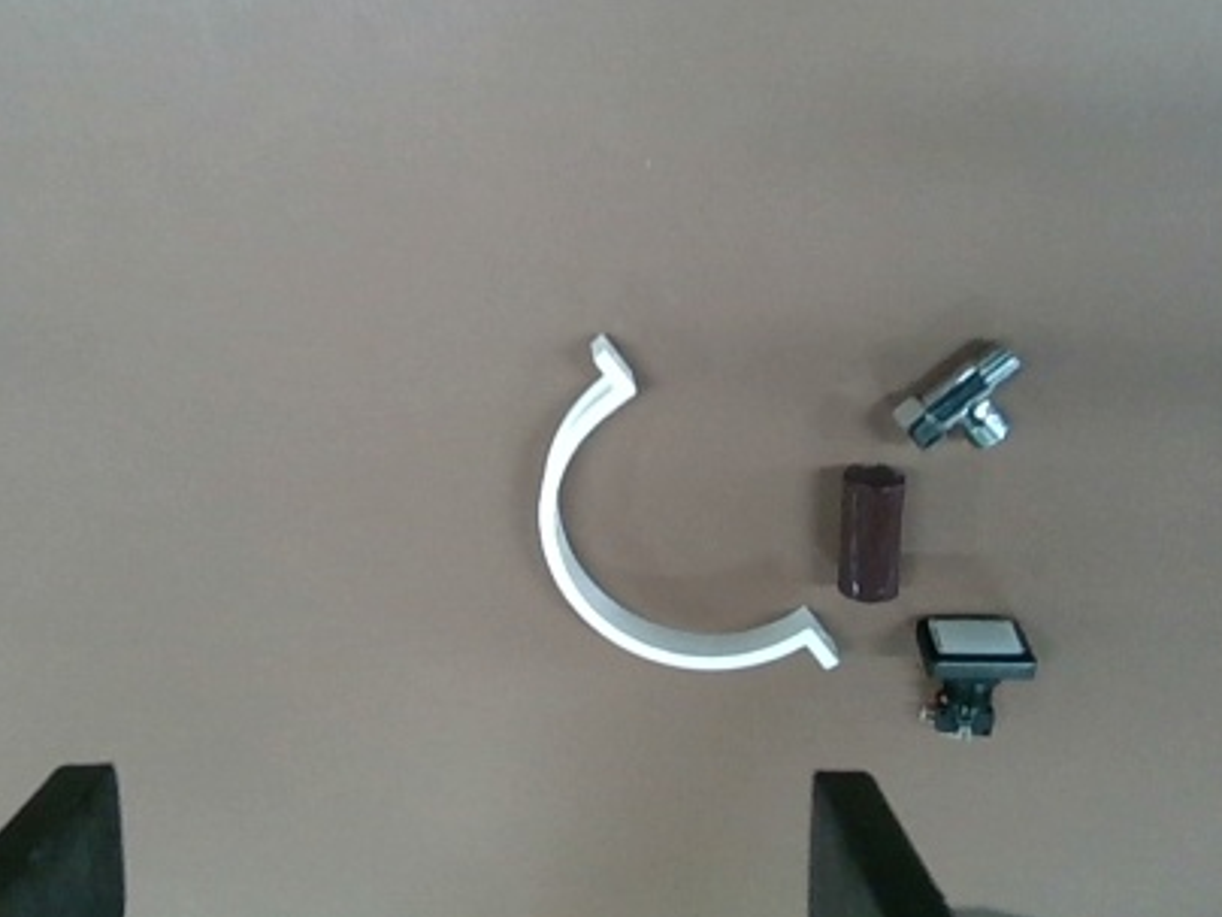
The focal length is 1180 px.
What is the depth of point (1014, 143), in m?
0.513
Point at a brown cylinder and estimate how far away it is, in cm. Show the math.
Pixel: (875, 488)
Edge pixels: (867, 601), (875, 468)
Size in pixels = sqrt((875 - 867)**2 + (601 - 468)**2) = 133 px
True size ~ 6.5 cm
Depth = focal length * true size / size in pixels = 1180 * 6.5 / 133 = 57.7 cm
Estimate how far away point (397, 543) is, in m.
0.600
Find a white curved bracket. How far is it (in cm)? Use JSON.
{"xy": [654, 640], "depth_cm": 58.9}
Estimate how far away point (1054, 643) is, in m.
0.587
